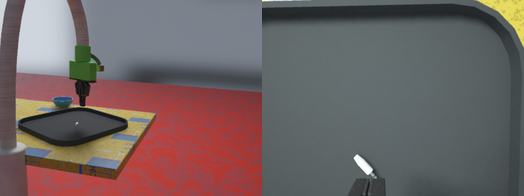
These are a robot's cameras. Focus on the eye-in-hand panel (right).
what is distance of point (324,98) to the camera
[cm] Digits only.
18.9
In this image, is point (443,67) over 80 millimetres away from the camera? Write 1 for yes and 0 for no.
1
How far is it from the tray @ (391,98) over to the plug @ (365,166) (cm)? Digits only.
7.0
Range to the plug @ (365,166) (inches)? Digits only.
7.4
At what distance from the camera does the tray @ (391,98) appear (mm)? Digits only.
190
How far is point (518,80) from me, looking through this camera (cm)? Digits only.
17.9
